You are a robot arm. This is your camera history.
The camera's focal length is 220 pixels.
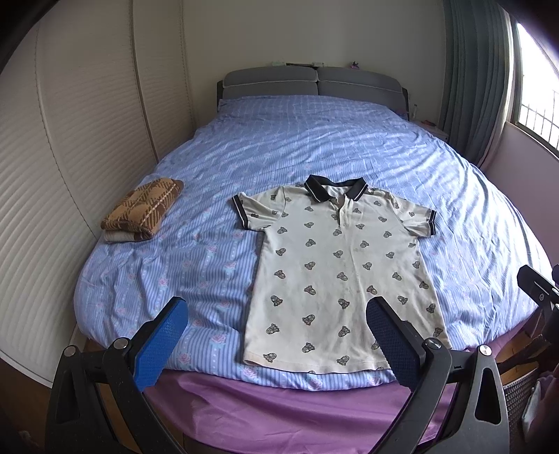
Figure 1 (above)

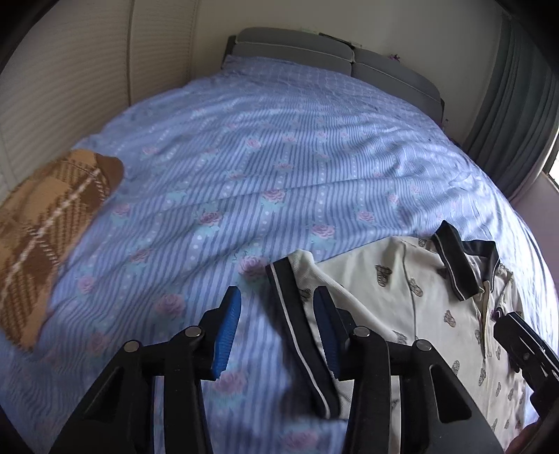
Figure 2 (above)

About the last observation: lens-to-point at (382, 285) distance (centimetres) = 17
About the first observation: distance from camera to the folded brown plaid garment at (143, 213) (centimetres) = 48
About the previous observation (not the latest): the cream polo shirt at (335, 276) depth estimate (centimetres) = 40
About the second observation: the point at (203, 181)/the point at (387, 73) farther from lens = point at (387, 73)
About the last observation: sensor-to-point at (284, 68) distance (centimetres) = 96
